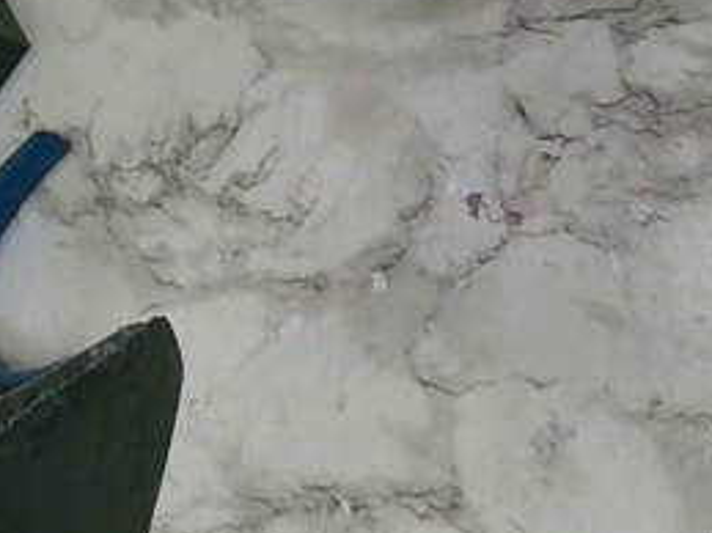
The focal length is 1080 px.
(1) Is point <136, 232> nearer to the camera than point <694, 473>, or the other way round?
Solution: point <694, 473>
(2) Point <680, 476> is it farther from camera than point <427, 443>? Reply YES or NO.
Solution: NO
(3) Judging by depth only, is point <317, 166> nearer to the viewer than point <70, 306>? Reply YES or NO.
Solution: YES
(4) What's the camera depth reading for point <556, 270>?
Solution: about 335 millimeters
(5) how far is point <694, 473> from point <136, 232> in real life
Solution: about 263 millimeters
